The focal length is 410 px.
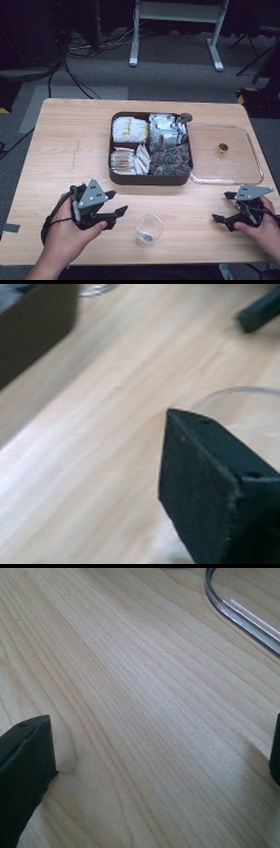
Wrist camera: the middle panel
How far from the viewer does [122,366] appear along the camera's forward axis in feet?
1.038

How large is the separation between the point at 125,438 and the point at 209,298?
0.185 m

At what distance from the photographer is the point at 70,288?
0.953 ft

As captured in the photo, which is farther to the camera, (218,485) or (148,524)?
(148,524)

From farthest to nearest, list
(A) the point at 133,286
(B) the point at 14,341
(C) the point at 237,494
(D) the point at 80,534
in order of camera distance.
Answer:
(A) the point at 133,286 > (B) the point at 14,341 > (D) the point at 80,534 > (C) the point at 237,494

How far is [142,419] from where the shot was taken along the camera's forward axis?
0.940 ft

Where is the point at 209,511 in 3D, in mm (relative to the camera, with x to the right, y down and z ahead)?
(14, 19, 91)

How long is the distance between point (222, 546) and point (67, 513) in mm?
157

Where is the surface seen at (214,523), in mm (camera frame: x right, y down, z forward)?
(15, 21, 89)

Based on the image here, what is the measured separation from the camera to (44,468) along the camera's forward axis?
0.245 metres

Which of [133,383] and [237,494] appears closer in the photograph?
[237,494]

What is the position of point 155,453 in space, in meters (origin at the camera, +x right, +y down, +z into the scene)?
(0.009, 0.019, 0.271)

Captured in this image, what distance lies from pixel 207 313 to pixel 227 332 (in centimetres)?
2.7

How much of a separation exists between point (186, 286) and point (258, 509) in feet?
1.140

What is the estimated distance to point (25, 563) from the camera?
20.5 cm

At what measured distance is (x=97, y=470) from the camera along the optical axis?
25.3 cm

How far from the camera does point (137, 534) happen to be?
0.759 ft

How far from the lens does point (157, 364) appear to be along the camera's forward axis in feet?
1.067

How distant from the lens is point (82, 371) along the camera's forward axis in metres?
0.304

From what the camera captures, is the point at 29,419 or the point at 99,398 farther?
the point at 99,398

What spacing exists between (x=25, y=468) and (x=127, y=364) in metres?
0.120

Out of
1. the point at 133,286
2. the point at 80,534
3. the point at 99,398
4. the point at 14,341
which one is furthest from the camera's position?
the point at 133,286

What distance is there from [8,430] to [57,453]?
3.6cm
